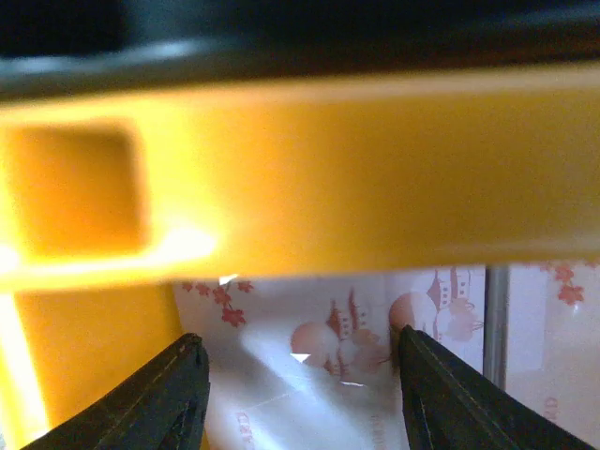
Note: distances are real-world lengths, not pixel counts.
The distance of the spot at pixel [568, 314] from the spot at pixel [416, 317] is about 4.1 cm.
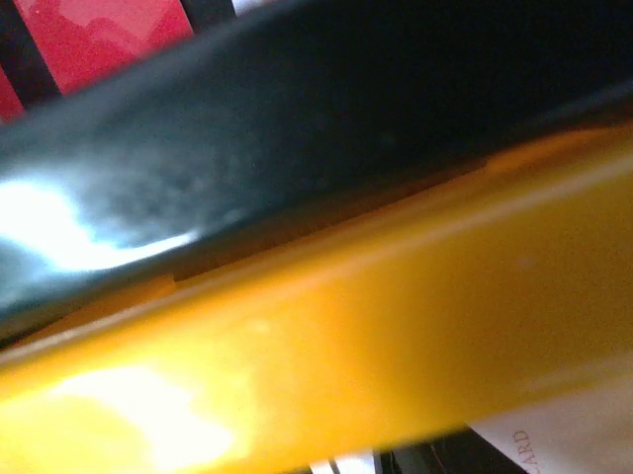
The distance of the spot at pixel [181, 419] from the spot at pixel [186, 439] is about 0.3 cm.
